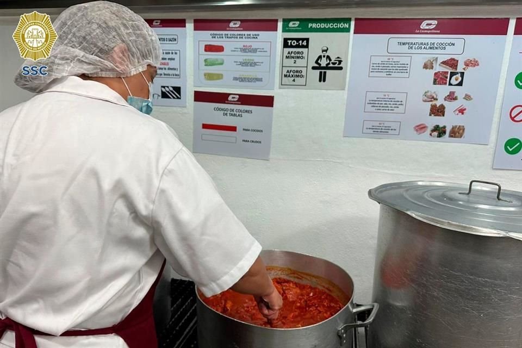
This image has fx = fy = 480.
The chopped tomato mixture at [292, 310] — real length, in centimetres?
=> Taking its longest dimension, the chopped tomato mixture at [292, 310] measures about 35.2 cm.
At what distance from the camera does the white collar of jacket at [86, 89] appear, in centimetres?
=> The white collar of jacket at [86, 89] sits 96.5 cm from the camera.
